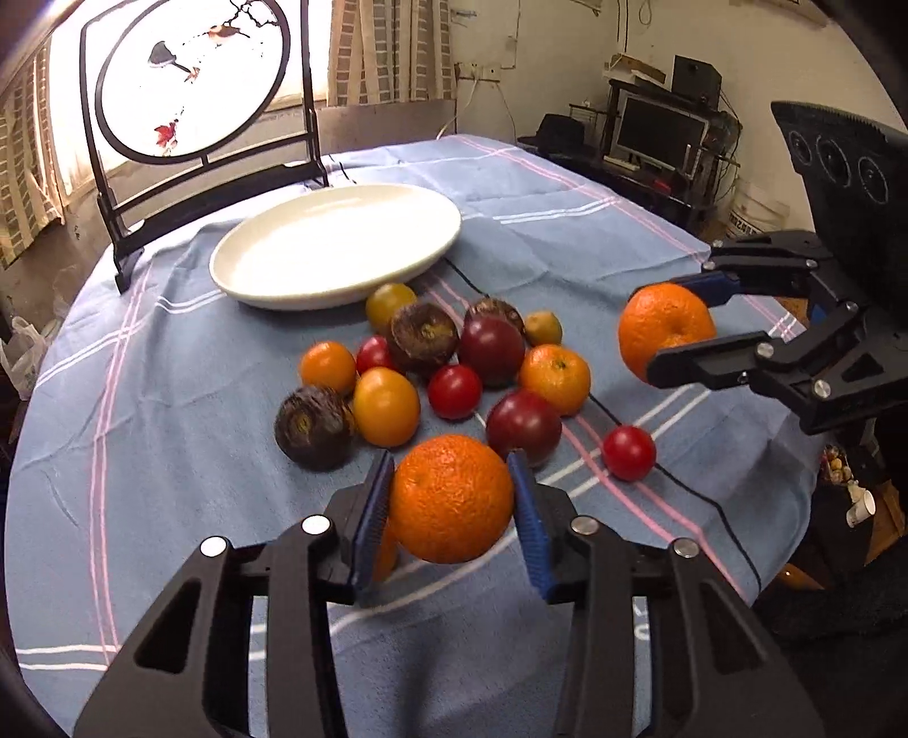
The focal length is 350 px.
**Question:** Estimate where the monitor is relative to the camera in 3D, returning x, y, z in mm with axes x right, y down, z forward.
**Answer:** (871, -1023, 1022)

